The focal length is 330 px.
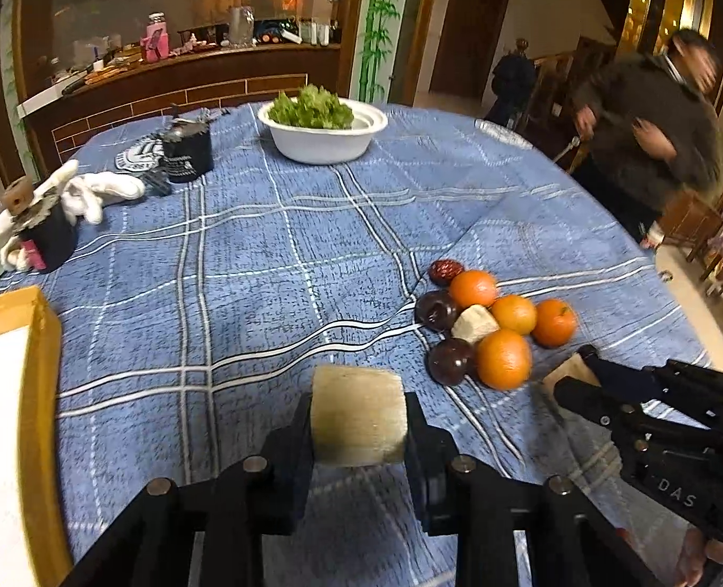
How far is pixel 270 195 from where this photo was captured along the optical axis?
0.289 m

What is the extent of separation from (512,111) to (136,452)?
353.0 centimetres

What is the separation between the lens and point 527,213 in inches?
13.28

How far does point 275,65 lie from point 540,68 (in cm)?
279.3

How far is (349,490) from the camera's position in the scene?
0.435ft

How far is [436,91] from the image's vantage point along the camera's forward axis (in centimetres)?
396.6

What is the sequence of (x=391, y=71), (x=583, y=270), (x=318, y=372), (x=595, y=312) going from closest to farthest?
1. (x=318, y=372)
2. (x=595, y=312)
3. (x=583, y=270)
4. (x=391, y=71)

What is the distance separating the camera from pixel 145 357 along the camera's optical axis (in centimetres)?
16.3

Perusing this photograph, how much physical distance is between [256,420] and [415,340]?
0.105m

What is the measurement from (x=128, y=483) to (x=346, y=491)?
11.5 cm

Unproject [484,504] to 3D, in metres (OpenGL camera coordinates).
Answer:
(0.028, -0.047, -0.059)

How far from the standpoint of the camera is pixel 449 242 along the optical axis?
276 mm

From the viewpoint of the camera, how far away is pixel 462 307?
203mm

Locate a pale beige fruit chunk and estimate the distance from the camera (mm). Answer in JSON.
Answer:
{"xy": [358, 416], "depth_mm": 95}

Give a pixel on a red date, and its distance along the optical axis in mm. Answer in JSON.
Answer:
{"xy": [445, 271], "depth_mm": 222}

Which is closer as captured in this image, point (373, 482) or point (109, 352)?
point (373, 482)

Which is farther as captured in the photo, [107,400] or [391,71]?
[391,71]

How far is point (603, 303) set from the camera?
258 mm

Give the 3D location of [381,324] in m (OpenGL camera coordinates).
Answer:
(0.012, -0.019, -0.203)

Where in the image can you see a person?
[646,131]
